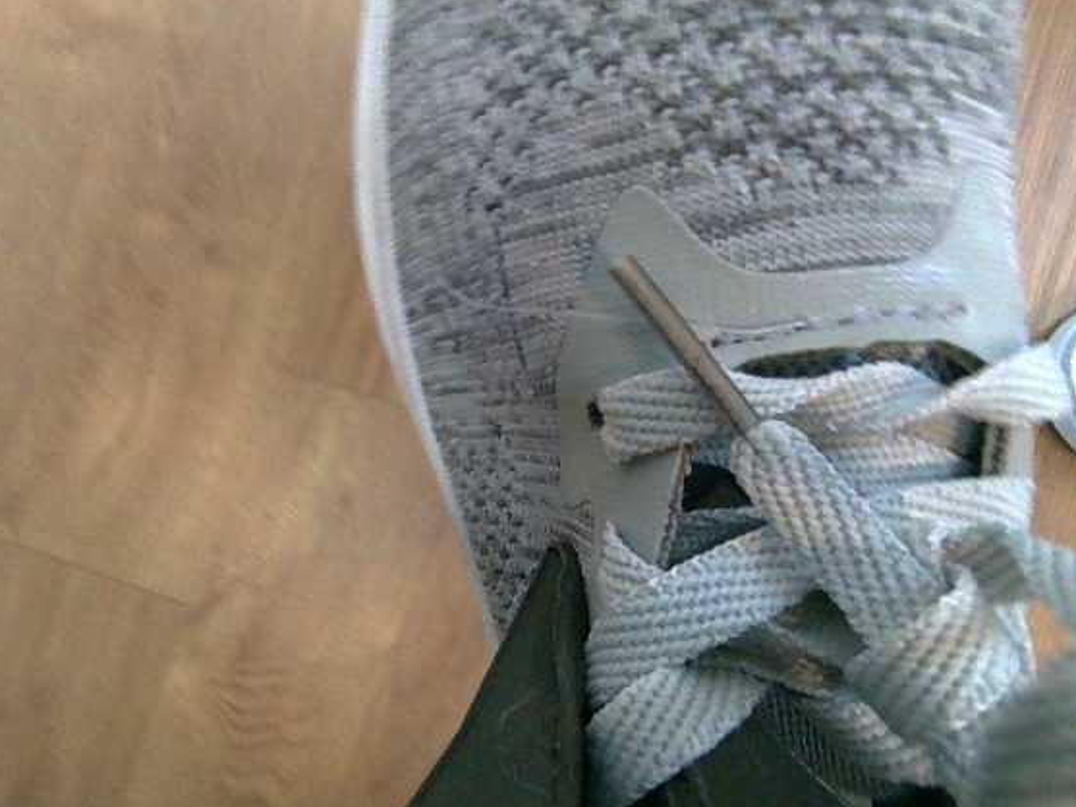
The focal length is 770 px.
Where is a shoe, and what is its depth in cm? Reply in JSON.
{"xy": [760, 114], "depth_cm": 7.7}
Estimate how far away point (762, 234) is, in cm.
7.6
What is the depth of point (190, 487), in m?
0.43
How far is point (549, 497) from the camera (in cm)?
9.1
